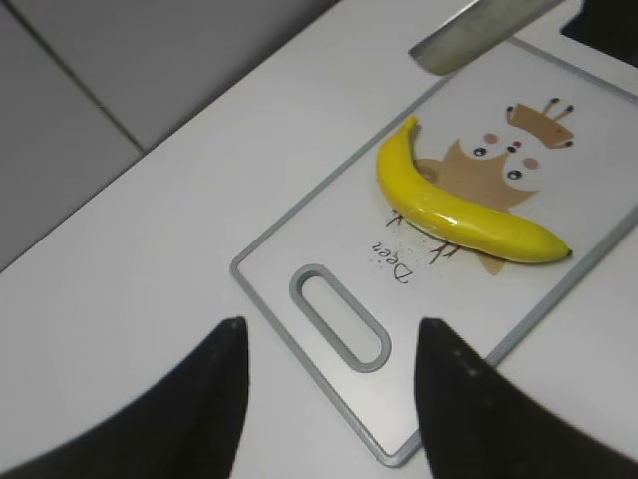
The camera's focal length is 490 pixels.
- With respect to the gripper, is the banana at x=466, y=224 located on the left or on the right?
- Right.
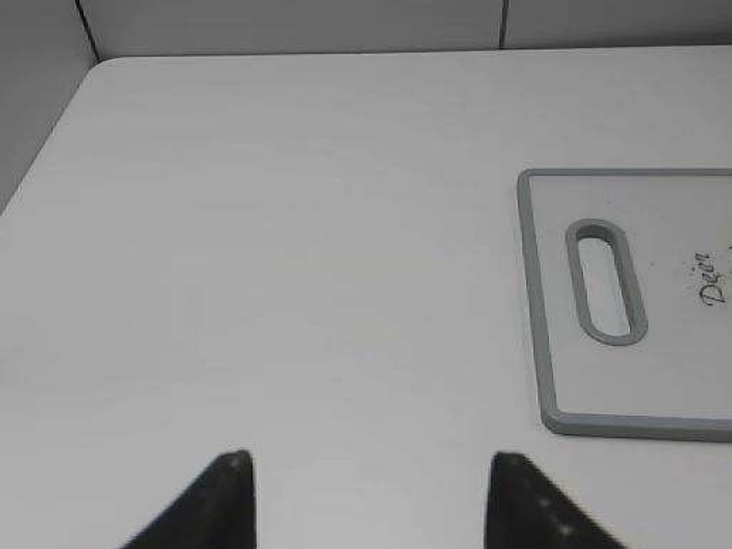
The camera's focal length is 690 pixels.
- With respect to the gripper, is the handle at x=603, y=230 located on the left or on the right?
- Right.
